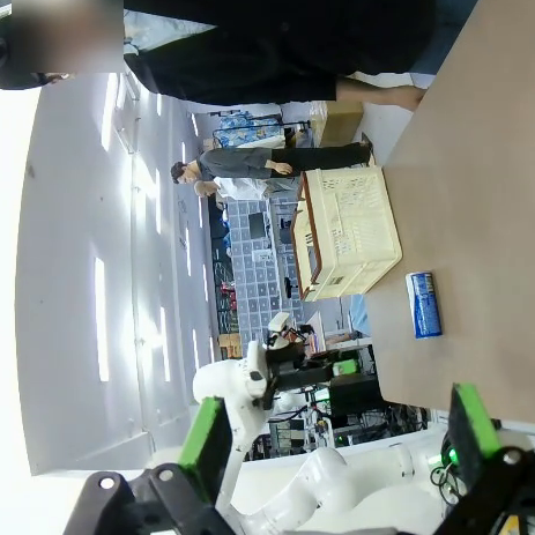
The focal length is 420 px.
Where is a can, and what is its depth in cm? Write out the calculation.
Location: (421, 287)
Edges: (418, 273), (429, 336)
Apparent size = √((429 − 418)² + (336 − 273)²) = 64 px
Actual size ≈ 12.7 cm
Distance = focal length × actual size ÷ apparent size = 420 × 12.7 ÷ 64 = 83.3 cm
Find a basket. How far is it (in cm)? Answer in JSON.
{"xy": [344, 231], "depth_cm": 93.9}
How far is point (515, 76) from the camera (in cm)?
43.9
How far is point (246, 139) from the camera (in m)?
4.184
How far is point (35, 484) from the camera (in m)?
1.608
